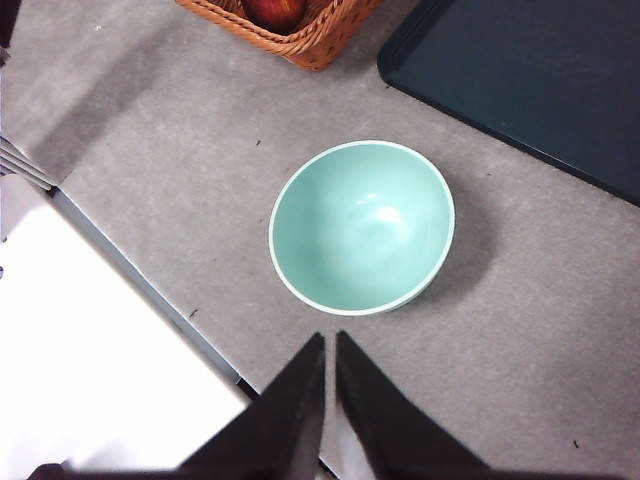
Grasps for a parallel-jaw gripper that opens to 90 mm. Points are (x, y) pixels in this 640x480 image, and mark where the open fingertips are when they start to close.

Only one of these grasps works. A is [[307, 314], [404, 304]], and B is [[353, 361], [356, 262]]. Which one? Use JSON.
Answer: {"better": "B", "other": "finger_hits_object"}

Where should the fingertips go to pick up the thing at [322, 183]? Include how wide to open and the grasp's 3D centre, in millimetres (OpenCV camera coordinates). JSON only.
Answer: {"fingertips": [[365, 247], [430, 144]], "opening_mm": 87, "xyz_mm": [48, -30, 308]}

